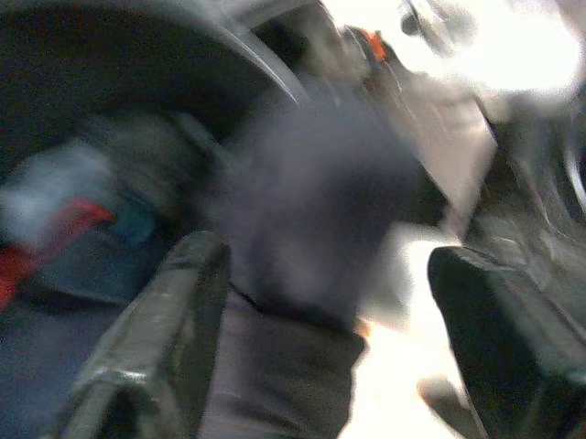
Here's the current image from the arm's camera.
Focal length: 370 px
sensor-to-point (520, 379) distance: 2.5 inches.
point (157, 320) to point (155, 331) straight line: 0.1 inches.
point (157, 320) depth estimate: 2.5 inches.
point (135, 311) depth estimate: 2.5 inches.
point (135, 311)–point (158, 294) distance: 0.2 inches.
